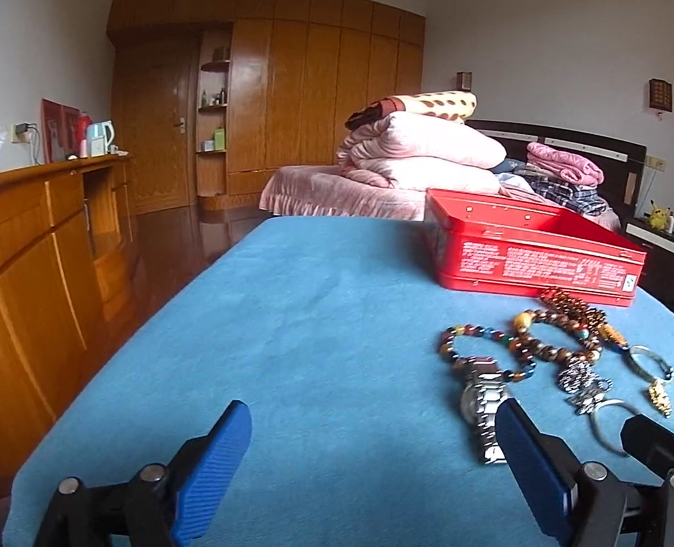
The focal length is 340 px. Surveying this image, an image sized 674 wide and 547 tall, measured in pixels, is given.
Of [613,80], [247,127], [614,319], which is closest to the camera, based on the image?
[614,319]

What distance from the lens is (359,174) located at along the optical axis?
141.9 centimetres

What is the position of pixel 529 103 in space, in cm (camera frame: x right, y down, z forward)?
(171.0, -164.9, 245.4)

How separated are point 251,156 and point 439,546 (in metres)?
3.583

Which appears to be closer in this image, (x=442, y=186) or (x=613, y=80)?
(x=442, y=186)

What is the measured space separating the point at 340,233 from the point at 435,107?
1.073 metres

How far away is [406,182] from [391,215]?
198 mm

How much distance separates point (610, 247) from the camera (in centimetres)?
26.2

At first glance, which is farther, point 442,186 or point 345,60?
point 345,60

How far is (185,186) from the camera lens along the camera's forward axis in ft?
11.638

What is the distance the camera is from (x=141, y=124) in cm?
307.6

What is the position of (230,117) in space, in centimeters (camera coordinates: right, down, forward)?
(-110.6, -159.1, 304.3)

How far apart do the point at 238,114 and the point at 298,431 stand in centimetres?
352.5

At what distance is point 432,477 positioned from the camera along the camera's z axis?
12.4 cm

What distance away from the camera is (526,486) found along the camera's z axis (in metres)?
0.070

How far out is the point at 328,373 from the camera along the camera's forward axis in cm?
19.4

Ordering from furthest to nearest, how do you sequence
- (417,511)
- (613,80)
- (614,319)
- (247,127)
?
(247,127) > (613,80) > (614,319) > (417,511)

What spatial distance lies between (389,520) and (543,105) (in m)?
3.299

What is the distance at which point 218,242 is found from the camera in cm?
234.5

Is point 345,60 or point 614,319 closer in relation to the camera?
point 614,319

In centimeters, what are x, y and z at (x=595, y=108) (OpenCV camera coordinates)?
(201.7, -143.6, 188.3)

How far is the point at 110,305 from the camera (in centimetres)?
124.9

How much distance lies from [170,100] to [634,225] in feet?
14.562
